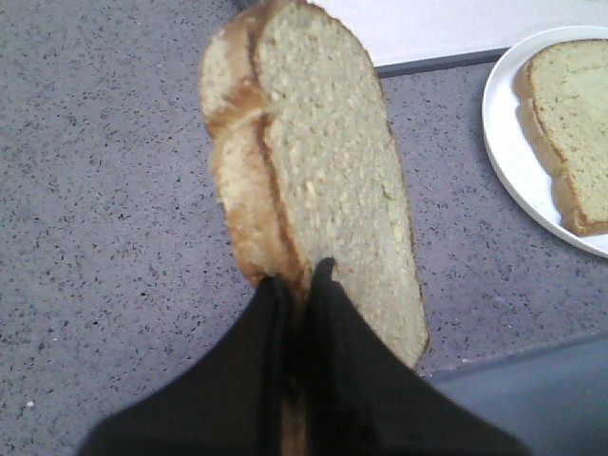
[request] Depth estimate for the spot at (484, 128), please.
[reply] Approximately 300 millimeters.
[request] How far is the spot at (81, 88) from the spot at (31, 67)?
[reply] Approximately 41 millimeters.
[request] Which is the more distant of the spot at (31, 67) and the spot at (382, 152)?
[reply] The spot at (31, 67).
